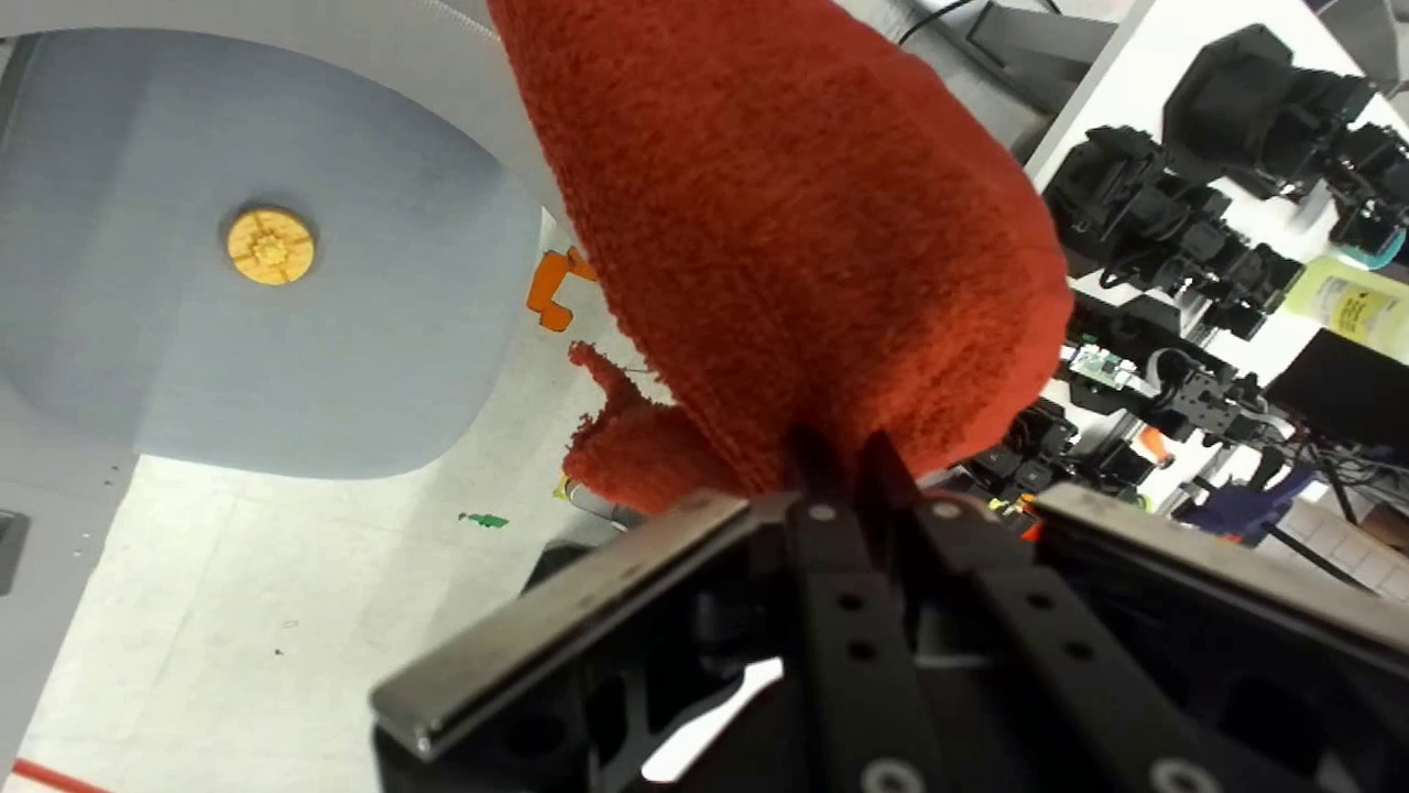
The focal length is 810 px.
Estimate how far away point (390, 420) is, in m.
0.891
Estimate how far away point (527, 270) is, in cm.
85.6
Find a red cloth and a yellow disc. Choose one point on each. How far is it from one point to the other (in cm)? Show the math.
Red cloth: pixel (815, 224), depth ~ 17.2 cm
Yellow disc: pixel (271, 240), depth ~ 75.4 cm
Gap in the image plane ~ 44.0 cm
Depth gap = 75.4 - 17.2 = 58.2 cm
Distance = sqrt(gap in the image plane**2 + depth gap**2) = sqrt(44.0**2 + 58.2**2) = 73.0 cm
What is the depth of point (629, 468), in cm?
18.6
